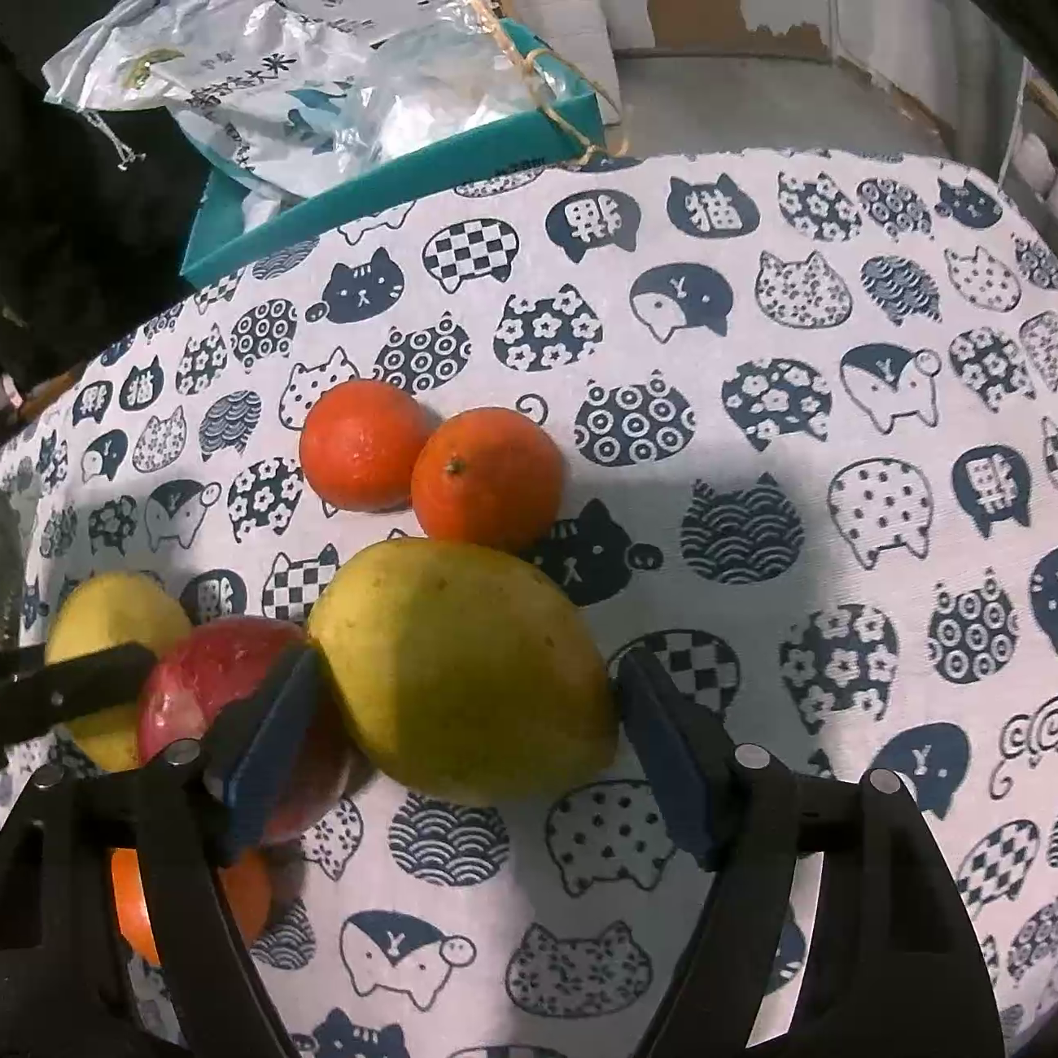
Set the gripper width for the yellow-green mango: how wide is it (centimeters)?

roughly 6.0 cm

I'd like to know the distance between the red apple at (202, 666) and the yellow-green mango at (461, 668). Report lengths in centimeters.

roughly 7.3 cm

